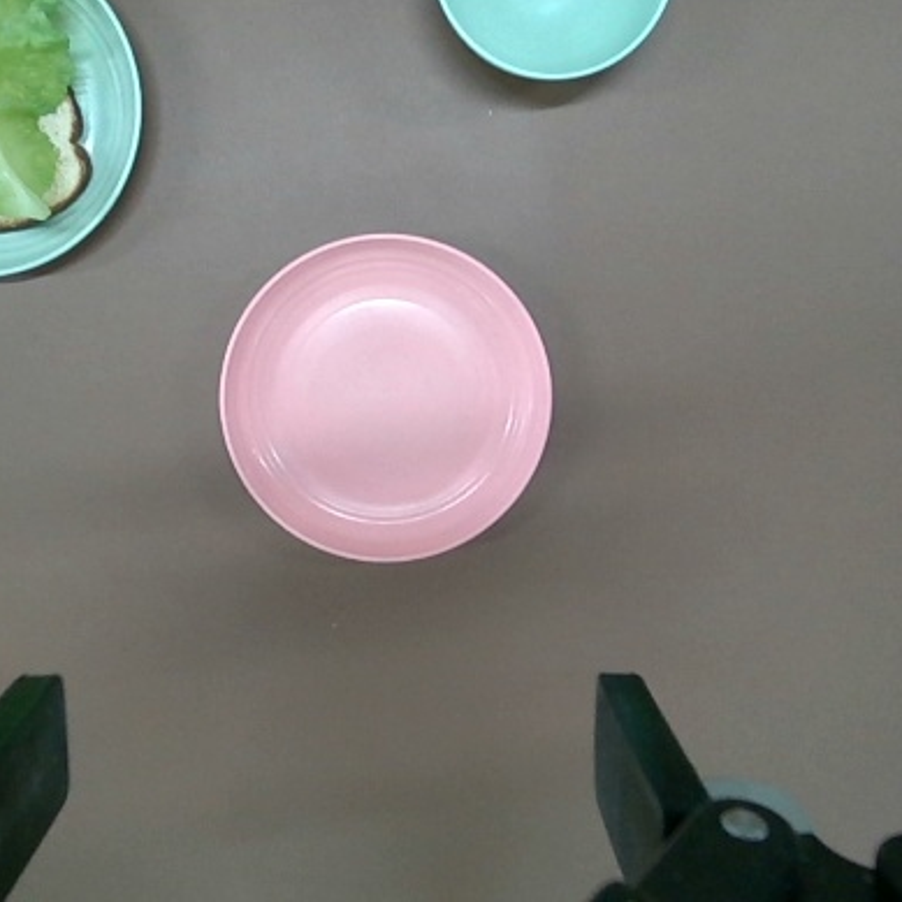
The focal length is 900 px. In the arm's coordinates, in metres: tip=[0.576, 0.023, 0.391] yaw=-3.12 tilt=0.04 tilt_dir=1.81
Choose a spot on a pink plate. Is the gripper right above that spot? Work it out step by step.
Pink plate: at (386, 397)
Going straight down, the gripper lands at: (368, 375)
Gap right in the picture ≈ 0.011 m
Gap up in the picture ≈ -0.014 m
Picture right, in the arm's axes = (cos(yaw), sin(yaw)) = (cos(-3.12), sin(-3.12)) = (-1.000, -0.022)
Picture up, in the arm's axes = (-sin(yaw), cos(yaw)) = (0.022, -1.000)
Move = gap right × picture right + gap up × picture up = 0.011 × (-1.000, -0.022) + (-0.014) × (0.022, -1.000) = (-0.011, 0.014) m
New position = tip + move = (0.576, 0.023) + (-0.011, 0.014) = (0.565, 0.037) m
Distance to move = √((-0.011)² + 0.014²) = 0.018 m
Lined up (within 0.02 m)? 0.018 < 0.02, so yes
